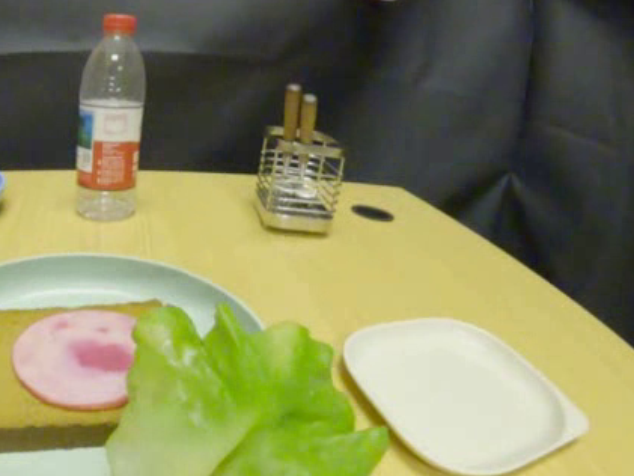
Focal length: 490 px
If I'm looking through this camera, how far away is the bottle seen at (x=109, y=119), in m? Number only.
0.396
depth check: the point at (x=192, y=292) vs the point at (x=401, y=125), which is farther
point at (x=401, y=125)
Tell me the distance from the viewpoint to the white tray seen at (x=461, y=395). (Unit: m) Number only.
0.275
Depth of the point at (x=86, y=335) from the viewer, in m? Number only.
0.215
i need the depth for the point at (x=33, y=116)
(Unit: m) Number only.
0.631
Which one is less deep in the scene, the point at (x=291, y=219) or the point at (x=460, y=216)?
point at (x=291, y=219)
